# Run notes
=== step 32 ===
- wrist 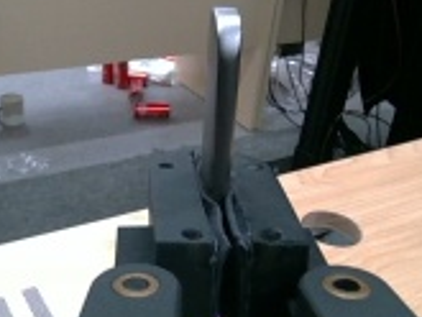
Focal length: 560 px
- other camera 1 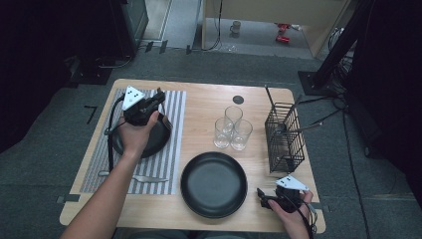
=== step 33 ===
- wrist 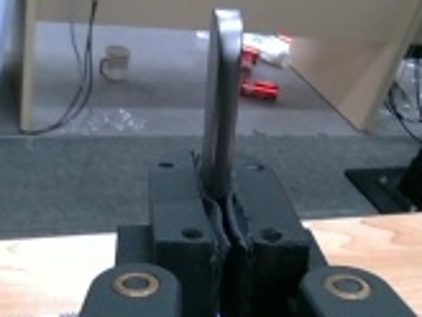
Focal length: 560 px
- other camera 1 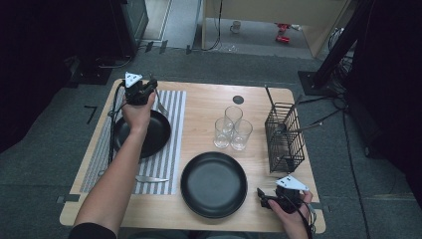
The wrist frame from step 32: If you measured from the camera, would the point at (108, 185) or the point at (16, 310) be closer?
the point at (16, 310)
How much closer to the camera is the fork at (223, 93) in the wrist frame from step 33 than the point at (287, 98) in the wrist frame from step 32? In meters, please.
2.12 m
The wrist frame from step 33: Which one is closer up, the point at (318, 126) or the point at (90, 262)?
the point at (90, 262)
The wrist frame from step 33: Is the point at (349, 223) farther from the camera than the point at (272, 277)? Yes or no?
yes
